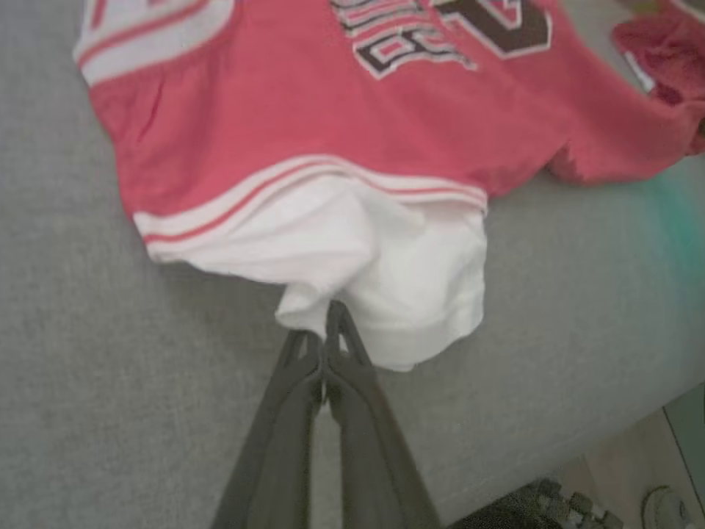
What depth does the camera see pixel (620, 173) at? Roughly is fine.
Estimated at 26 centimetres.
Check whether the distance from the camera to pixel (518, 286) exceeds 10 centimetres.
Yes.
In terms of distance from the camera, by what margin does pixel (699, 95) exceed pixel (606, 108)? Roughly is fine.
About 9 centimetres.
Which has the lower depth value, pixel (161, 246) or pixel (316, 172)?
Pixel (161, 246) is closest.
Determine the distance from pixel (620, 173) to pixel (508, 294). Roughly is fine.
I get 15 centimetres.
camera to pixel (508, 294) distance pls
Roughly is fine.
Close to 20 centimetres.
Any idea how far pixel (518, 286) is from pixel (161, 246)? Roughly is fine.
Straight line: 18 centimetres.
